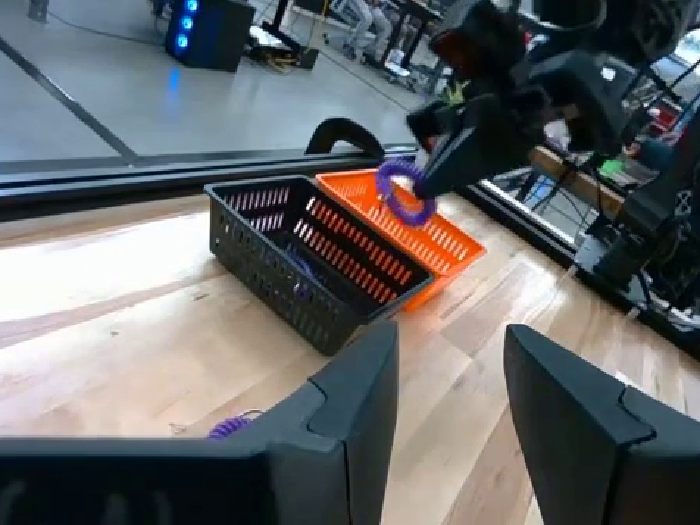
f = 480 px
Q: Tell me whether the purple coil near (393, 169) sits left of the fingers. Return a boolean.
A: true
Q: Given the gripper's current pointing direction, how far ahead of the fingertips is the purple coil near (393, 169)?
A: 23.8cm
